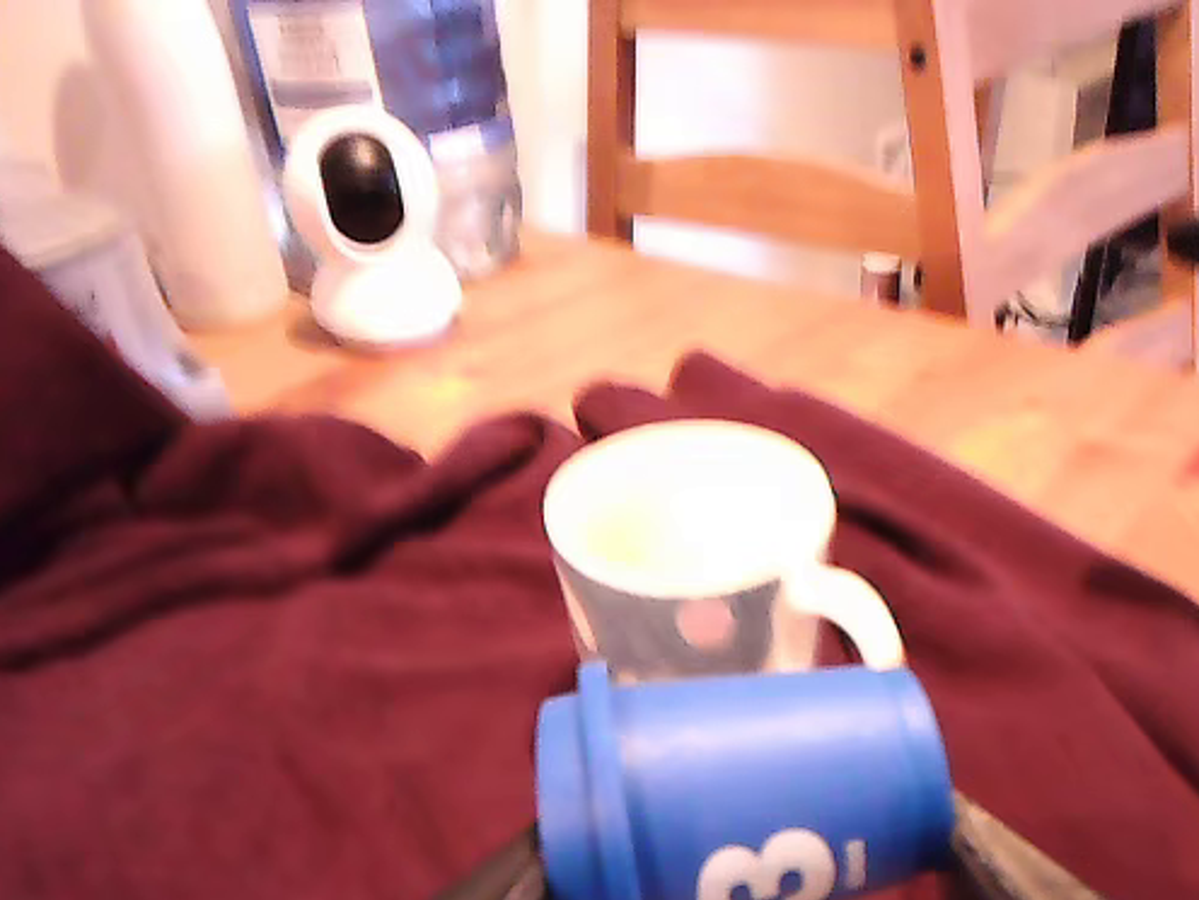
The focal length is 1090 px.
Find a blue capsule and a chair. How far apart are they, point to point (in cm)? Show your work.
Blue capsule: at (743, 821), depth ≈ 11.2 cm
Chair: at (943, 151), depth ≈ 62.7 cm
Offset across the image ≈ 30.4 cm
Depth offset = 62.7 - 11.2 = 51.5 cm
Straight-line distance = √(offset across the image² + depth offset²) = √(30.4² + 51.5²) = 59.8 cm
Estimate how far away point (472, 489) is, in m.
0.463
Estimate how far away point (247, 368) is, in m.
0.616
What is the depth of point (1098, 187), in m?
0.750
